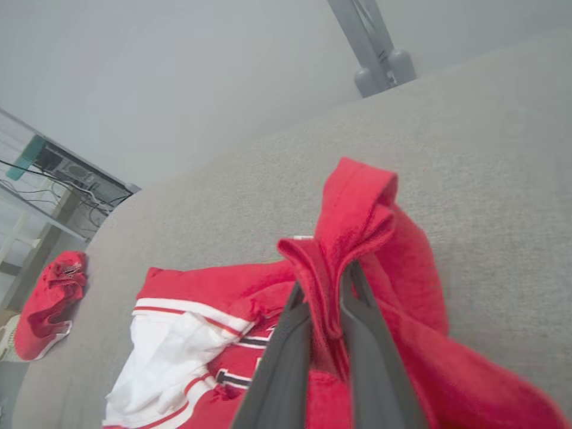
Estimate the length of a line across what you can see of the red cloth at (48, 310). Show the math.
Actual size: about 19.1 cm
Edges: (28, 359), (75, 251)
Size in pixels = sqrt((75 - 28)^2 + (359 - 251)^2) = 118 px
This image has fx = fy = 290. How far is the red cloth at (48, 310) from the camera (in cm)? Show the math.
Depth = focal length * actual size / size in pixels = 290 * 19.1 / 118 = 46.9 cm
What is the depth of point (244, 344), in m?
0.215
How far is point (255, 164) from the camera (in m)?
0.363
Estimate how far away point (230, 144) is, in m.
0.797
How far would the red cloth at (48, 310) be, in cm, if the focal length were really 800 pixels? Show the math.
Depth = focal length * actual size / size in pixels = 800 * 19.1 / 118 = 129.5 cm
